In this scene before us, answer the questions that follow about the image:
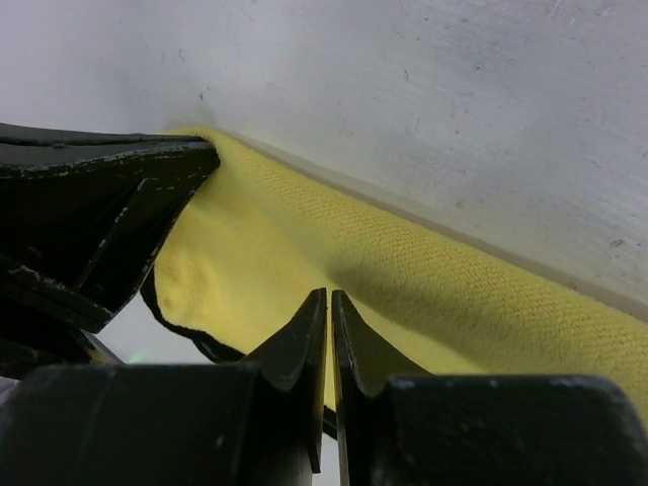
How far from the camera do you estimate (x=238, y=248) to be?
7.75 inches

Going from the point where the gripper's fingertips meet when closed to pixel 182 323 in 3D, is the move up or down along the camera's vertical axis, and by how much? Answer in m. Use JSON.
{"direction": "down", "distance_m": 0.027}

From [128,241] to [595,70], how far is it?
0.535ft

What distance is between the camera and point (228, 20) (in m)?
0.147

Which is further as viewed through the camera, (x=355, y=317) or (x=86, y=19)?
(x=86, y=19)

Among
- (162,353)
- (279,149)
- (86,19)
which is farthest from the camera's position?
(162,353)

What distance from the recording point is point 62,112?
0.240m

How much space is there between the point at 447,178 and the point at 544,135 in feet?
0.100

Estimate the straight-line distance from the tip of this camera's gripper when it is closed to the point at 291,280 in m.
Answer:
0.041

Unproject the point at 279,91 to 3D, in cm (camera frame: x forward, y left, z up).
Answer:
(14.9, 2.0, 5.9)

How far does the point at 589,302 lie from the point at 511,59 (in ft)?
0.240

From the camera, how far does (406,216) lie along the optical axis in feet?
0.468

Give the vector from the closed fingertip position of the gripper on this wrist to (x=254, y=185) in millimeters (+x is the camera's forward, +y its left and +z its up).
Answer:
(17, 31, 44)

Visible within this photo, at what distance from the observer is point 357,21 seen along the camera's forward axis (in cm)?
12.2

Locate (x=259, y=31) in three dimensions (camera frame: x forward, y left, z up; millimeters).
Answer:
(142, 26, 78)

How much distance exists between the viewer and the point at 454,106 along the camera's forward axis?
11.8 cm

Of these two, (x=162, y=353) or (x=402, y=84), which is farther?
(x=162, y=353)

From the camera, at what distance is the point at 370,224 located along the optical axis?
5.68 inches

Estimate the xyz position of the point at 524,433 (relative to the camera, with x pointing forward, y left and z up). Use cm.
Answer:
(3.0, -1.5, -1.4)

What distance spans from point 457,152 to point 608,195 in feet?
0.139

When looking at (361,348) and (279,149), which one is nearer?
(361,348)

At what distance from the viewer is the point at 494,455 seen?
29 mm

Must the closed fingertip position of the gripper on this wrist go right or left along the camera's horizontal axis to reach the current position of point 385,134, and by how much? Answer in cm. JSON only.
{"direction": "right", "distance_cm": 1.9}

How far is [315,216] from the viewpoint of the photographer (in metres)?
0.155

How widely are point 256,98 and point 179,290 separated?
0.408 ft

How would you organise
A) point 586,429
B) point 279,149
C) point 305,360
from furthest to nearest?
point 279,149 > point 305,360 > point 586,429

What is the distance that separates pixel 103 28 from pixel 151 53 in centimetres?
3.4
